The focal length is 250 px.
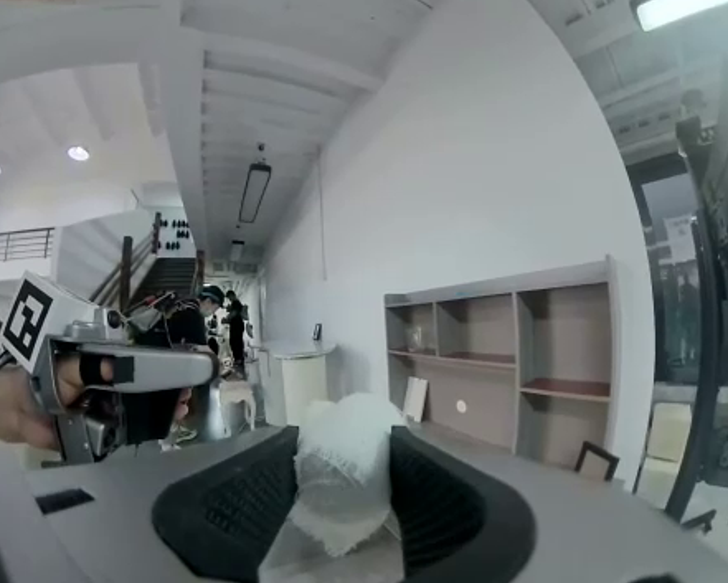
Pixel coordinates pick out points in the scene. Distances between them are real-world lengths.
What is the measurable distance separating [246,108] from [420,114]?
1.505 m

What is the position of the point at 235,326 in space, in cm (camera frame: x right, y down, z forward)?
(-294.1, 77.8, 522.5)

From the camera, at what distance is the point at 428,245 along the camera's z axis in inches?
45.06

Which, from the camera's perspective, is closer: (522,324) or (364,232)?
(522,324)

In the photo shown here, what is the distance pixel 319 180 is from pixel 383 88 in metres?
1.159

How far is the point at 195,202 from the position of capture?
2.713m

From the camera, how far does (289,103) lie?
5.729 ft

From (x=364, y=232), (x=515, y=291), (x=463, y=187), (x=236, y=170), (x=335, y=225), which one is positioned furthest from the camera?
(x=236, y=170)

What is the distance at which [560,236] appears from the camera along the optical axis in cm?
64.8

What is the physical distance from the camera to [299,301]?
9.480ft

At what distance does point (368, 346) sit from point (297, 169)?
2.237 meters

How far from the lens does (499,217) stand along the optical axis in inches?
32.57

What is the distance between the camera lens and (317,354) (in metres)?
1.526

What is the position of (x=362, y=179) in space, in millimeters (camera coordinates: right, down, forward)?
(-7, -793, 1678)

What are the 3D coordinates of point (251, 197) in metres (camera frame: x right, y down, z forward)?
(-1.212, -1.040, 2.483)

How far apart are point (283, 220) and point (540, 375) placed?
3.815 m

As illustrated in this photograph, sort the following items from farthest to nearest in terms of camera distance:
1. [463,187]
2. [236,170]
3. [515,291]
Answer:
[236,170], [463,187], [515,291]

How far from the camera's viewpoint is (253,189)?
7.585 feet

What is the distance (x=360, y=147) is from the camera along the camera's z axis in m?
1.694

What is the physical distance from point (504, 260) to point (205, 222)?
4080mm

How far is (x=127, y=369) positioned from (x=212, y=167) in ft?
10.128

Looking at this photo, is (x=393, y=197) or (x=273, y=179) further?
(x=273, y=179)
